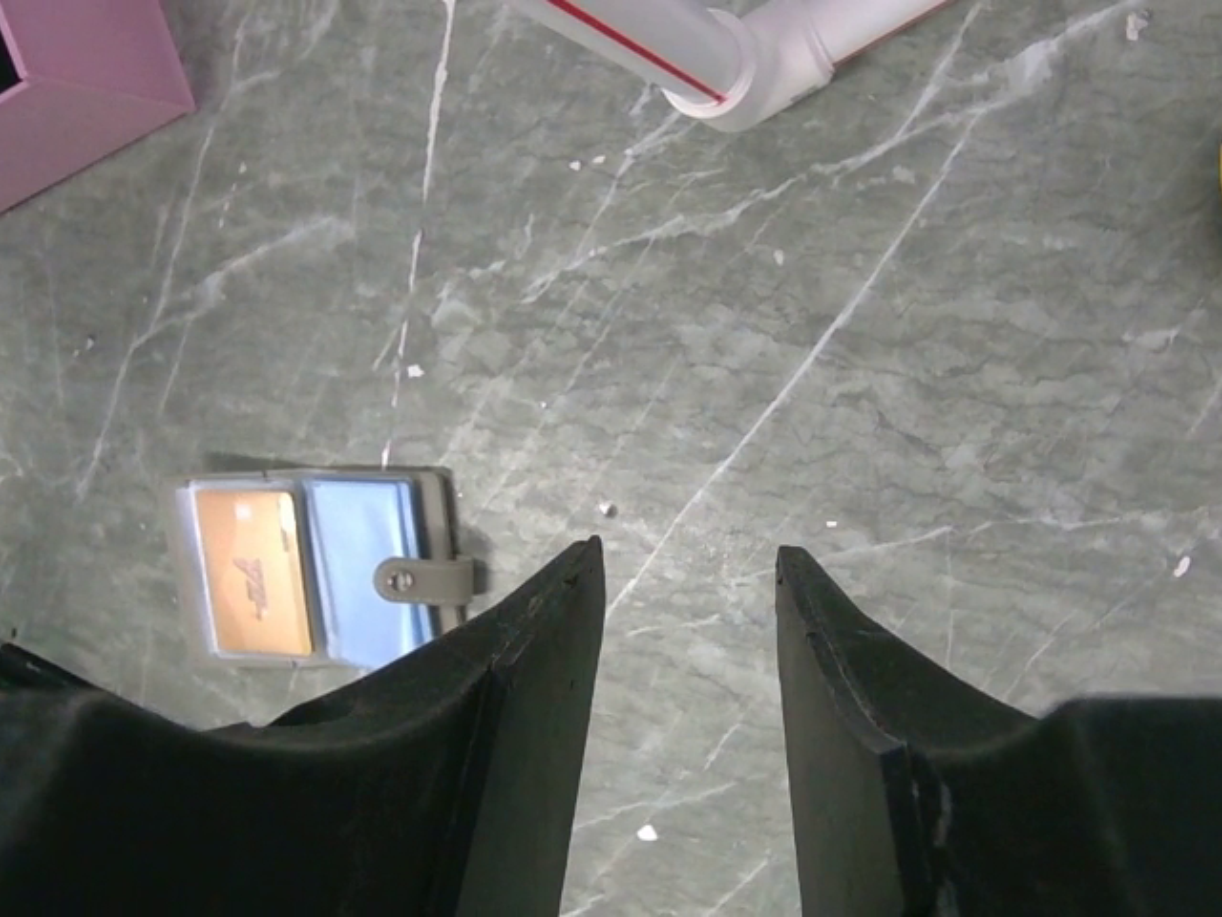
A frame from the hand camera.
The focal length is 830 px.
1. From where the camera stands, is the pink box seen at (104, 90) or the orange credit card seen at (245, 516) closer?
The pink box
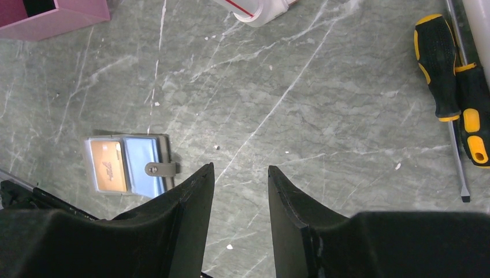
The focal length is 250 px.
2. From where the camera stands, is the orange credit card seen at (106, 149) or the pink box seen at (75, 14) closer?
The pink box
